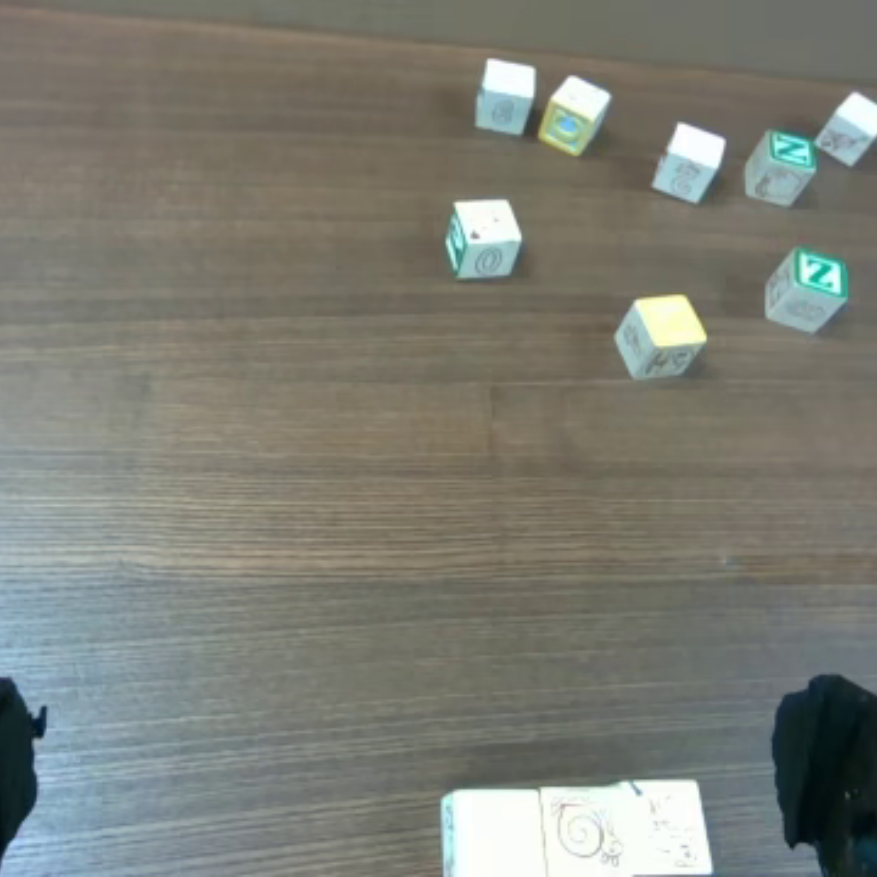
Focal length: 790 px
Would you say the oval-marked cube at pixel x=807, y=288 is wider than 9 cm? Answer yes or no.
no
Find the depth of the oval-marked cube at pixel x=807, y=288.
Roughly 42.3 cm.
